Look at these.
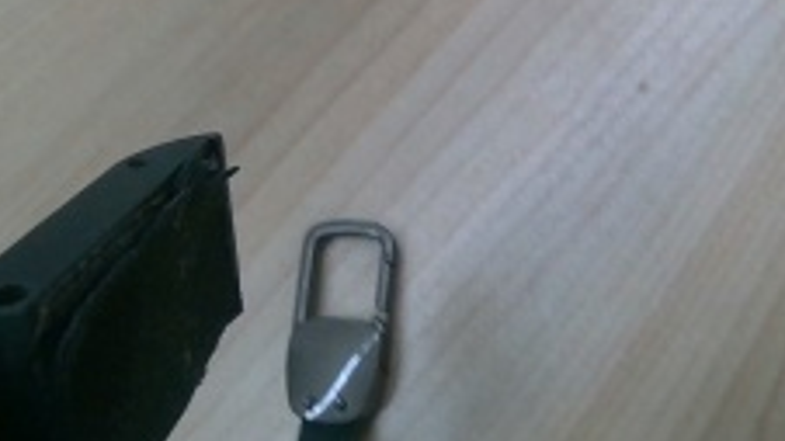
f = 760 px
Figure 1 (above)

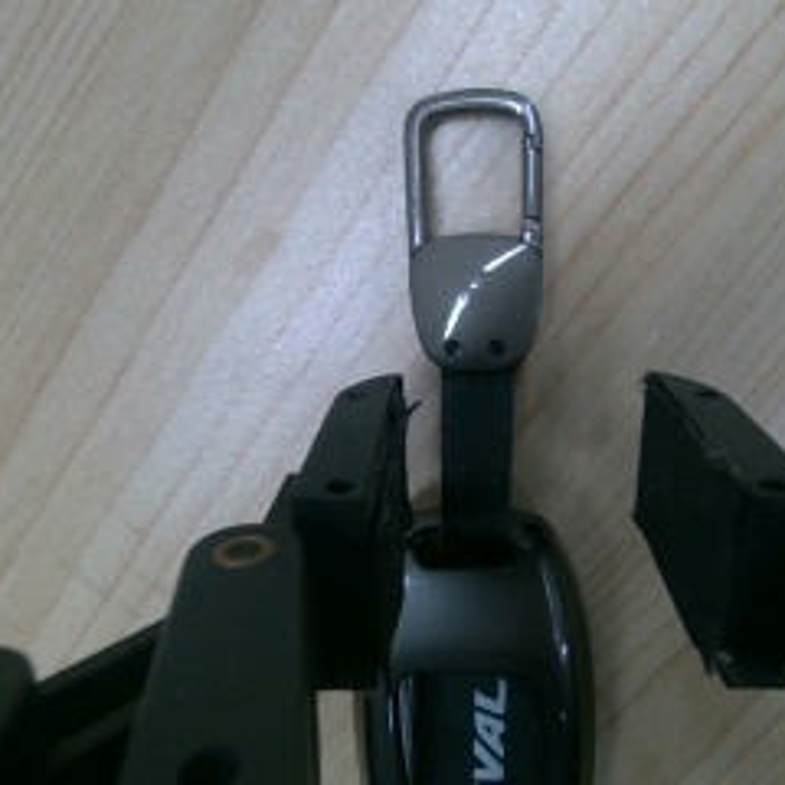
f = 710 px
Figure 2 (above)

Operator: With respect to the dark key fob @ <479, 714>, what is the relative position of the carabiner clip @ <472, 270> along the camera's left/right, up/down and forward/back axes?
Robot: 0.1 cm left, 6.4 cm up, 1.3 cm forward
